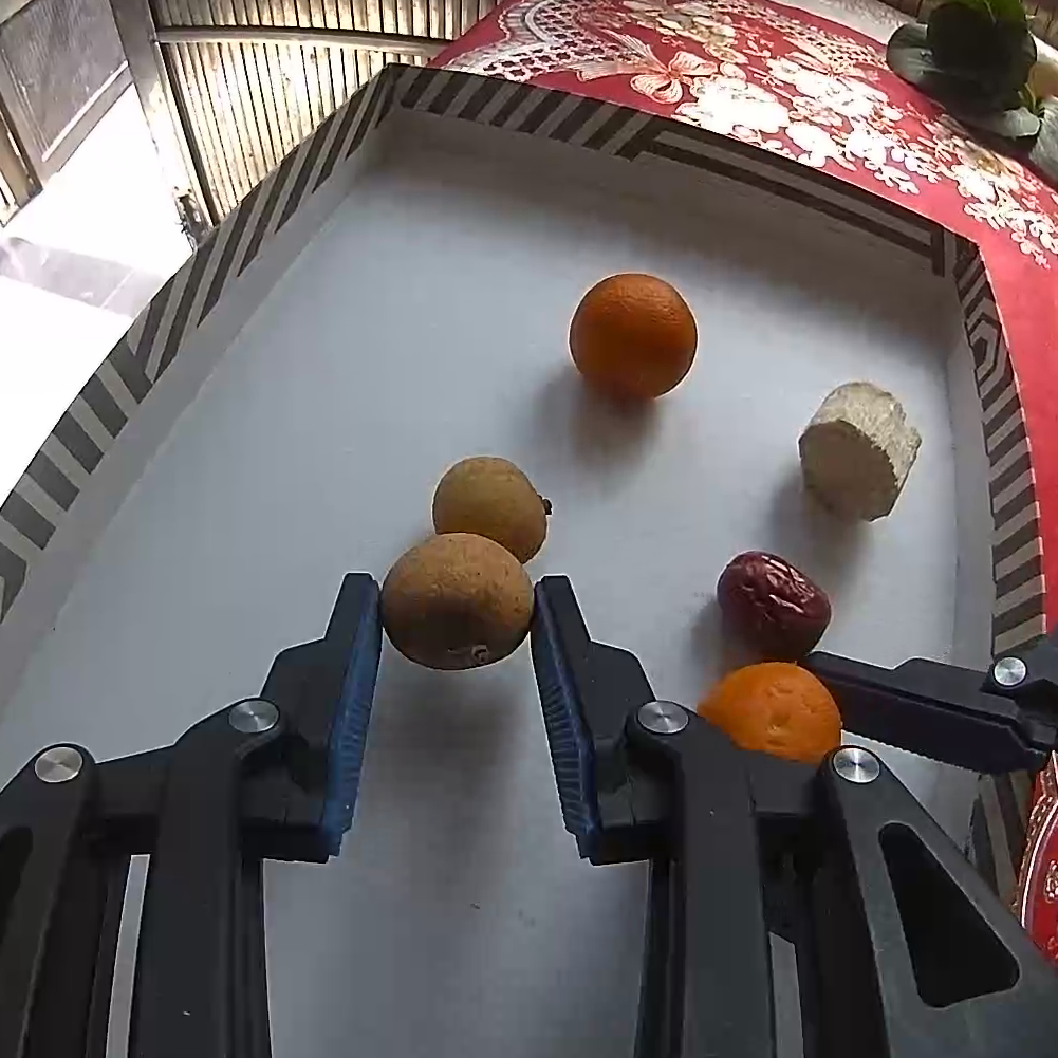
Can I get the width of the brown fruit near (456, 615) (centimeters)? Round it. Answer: 3
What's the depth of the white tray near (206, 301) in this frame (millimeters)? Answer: 164
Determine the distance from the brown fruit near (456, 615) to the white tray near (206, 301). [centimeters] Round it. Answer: 11
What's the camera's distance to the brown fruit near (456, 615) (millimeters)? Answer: 109
